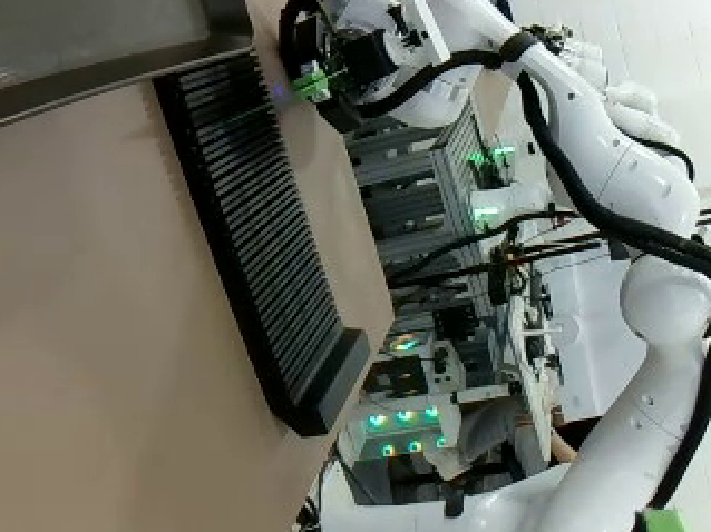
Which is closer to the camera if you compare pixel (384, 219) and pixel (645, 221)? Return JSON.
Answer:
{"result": "pixel (645, 221)"}
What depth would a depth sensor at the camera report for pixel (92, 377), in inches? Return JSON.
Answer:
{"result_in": 20.2}
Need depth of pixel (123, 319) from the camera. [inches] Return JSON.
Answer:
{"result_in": 22.1}
